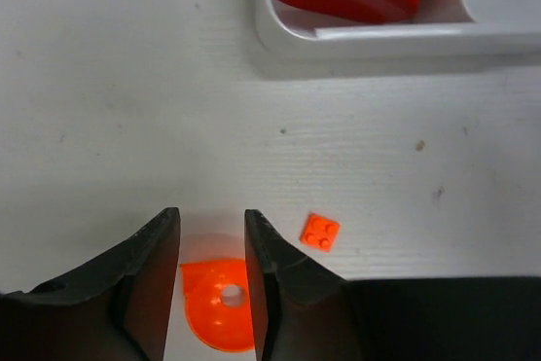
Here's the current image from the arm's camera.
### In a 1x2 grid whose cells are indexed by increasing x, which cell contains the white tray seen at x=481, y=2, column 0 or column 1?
column 1

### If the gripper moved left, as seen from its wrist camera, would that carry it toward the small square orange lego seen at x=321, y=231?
no

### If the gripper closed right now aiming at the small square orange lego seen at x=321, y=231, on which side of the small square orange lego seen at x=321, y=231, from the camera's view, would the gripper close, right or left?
left

